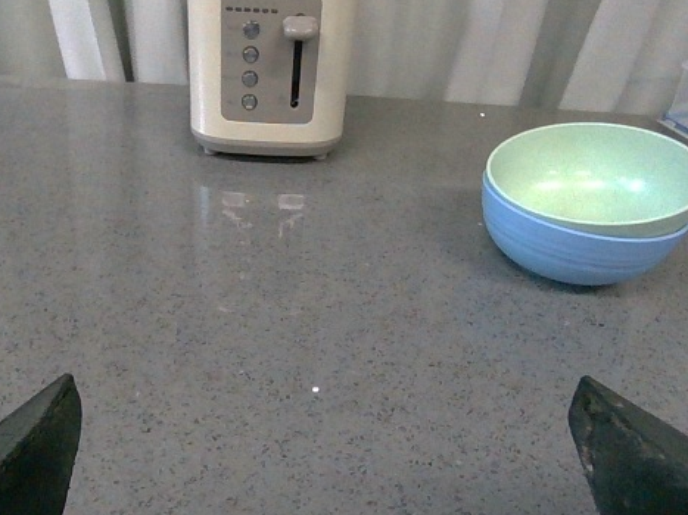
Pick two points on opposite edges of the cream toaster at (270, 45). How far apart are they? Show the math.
Physical span ≈ 14.1 cm
Edges: (189, 42), (350, 49)
Span in the image = sqrt((350 - 189)^2 + (49 - 42)^2) = 161 px
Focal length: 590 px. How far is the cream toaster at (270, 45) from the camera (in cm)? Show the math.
Distance = focal length * physical span / span in the image = 590 * 14.1 / 161 = 51.7 cm
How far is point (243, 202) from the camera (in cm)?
50.0
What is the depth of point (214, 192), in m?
0.52
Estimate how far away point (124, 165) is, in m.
0.56
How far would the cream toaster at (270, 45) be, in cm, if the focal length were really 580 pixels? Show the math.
Distance = focal length * physical span / span in the image = 580 * 14.1 / 161 = 50.8 cm
